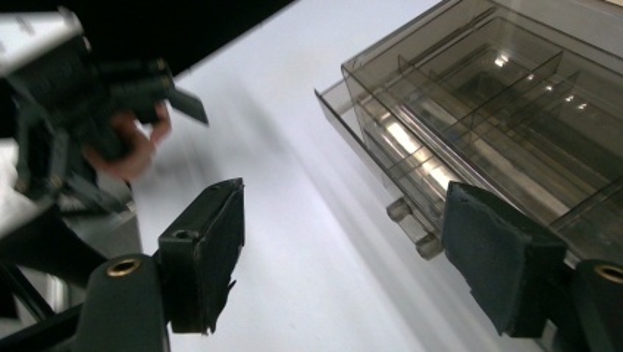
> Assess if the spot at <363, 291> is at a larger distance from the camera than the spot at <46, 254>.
No
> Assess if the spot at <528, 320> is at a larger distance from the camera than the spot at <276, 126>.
No
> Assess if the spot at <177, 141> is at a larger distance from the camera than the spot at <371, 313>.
Yes
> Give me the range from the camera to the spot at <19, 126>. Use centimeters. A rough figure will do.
25
